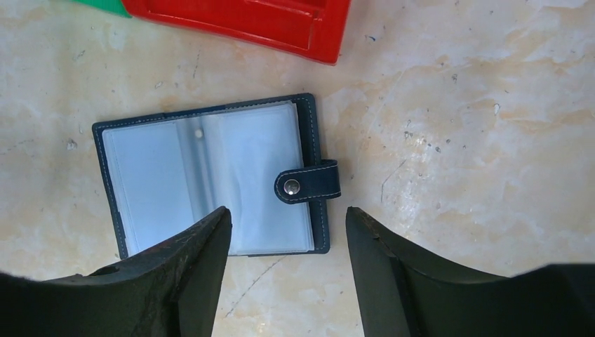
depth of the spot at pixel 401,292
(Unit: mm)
74 millimetres

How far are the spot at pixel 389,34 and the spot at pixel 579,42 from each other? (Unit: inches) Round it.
4 inches

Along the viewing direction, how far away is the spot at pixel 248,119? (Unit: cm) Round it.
19 centimetres

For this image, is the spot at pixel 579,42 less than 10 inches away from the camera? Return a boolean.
True

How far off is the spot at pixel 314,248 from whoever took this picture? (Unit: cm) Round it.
20 centimetres

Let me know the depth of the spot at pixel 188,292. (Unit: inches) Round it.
3 inches

